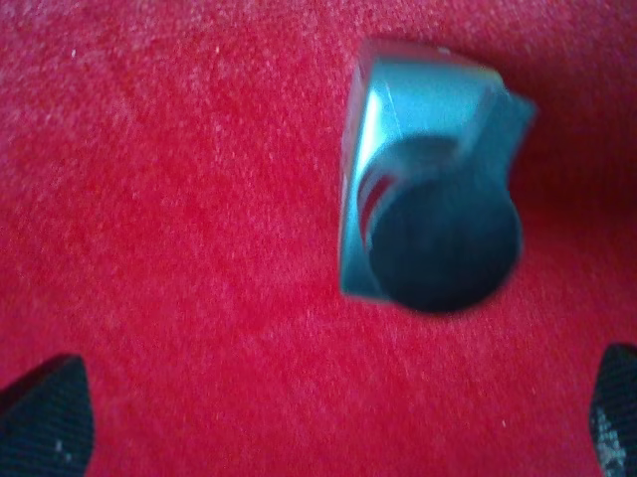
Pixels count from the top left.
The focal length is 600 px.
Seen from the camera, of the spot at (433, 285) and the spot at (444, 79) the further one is the spot at (444, 79).
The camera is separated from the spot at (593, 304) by 27.5 cm.
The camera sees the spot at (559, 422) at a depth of 29.8 cm.
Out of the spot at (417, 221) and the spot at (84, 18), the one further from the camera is the spot at (84, 18).
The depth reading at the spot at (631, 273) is 26.9 cm.
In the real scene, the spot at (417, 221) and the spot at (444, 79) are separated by 4.5 cm, point to point.
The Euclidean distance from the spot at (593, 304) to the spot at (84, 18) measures 24.9 cm.
